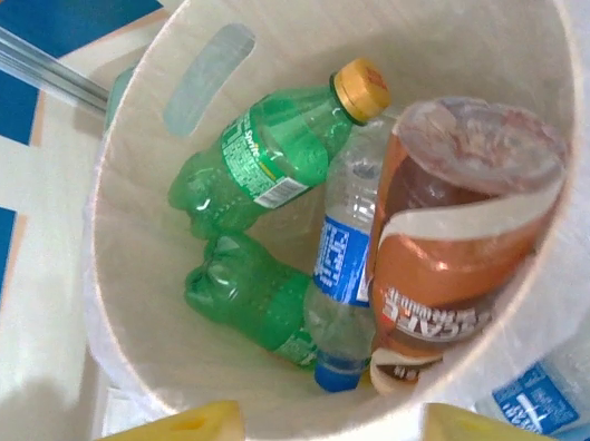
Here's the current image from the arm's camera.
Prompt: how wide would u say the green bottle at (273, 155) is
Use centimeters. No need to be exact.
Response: 6

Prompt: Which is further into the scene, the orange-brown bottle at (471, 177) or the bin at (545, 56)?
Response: bin

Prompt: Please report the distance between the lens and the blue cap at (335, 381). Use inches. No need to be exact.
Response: 11

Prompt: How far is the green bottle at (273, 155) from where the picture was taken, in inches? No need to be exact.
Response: 9

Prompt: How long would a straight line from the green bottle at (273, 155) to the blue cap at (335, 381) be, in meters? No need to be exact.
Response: 0.14

